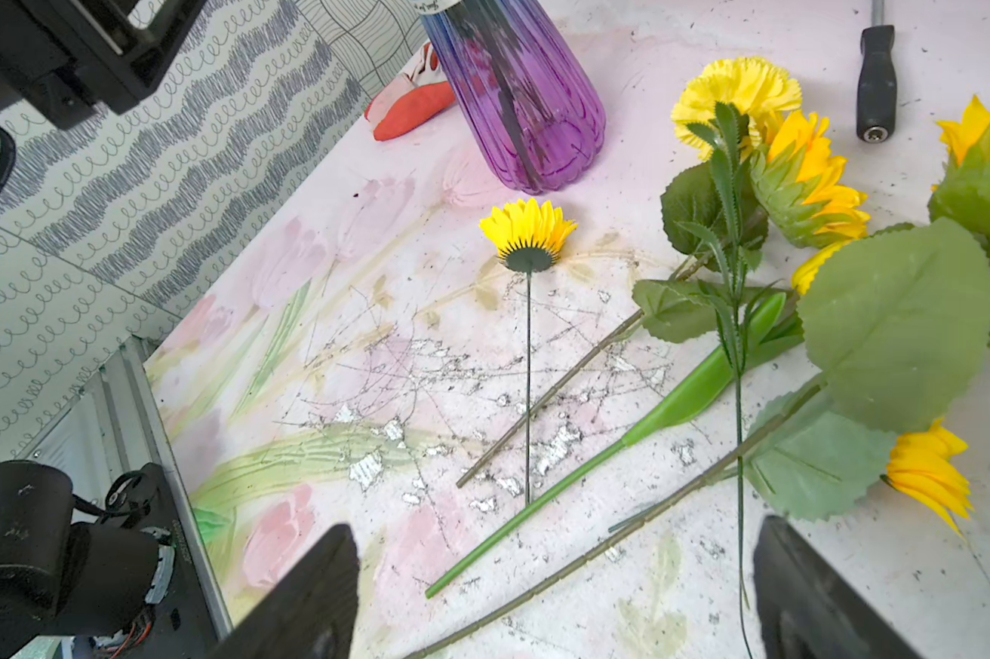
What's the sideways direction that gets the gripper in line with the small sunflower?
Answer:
Left.
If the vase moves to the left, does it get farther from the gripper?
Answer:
Yep.
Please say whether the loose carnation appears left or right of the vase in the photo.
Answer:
Right.
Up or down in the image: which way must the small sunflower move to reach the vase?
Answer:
Up.
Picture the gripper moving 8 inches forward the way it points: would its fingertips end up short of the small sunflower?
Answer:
Yep.
